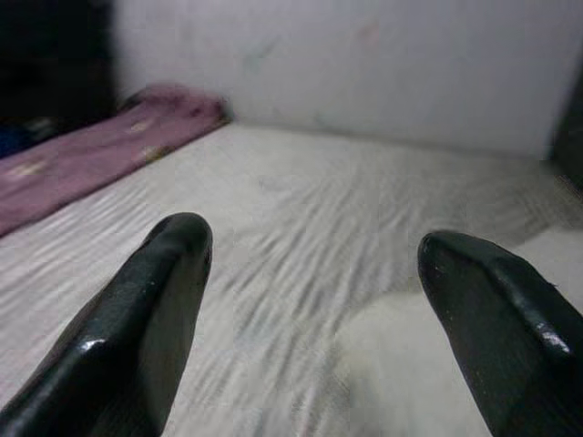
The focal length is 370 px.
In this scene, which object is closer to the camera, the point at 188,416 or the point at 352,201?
the point at 188,416

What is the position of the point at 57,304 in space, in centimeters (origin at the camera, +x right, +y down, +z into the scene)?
(-39.7, 14.8, 62.1)

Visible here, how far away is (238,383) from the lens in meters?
0.496

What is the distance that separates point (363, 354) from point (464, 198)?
746 millimetres

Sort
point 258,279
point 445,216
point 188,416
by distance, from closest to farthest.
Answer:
point 188,416
point 258,279
point 445,216

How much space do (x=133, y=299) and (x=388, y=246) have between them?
78.1 cm

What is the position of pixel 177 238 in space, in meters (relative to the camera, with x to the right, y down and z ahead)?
(-0.026, 0.005, 0.082)

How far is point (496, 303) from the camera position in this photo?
69 millimetres

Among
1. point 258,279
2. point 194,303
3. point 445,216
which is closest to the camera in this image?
point 194,303

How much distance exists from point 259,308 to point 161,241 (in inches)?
22.24

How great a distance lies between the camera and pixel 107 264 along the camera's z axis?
719 millimetres

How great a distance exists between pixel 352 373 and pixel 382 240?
1.394ft

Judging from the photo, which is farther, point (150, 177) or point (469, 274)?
point (150, 177)

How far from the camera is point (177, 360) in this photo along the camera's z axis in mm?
79

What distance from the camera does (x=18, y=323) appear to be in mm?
583

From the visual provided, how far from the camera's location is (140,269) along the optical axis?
2.74 inches

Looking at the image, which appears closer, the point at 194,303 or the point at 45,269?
the point at 194,303

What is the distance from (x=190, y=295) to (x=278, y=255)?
677 mm

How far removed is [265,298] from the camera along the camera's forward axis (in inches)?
25.42

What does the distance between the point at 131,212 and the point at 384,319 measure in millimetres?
690

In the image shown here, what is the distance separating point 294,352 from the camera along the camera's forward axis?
21.46 inches

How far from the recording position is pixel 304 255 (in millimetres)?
764

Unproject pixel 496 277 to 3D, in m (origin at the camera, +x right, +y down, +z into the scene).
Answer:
(0.039, 0.012, 0.070)
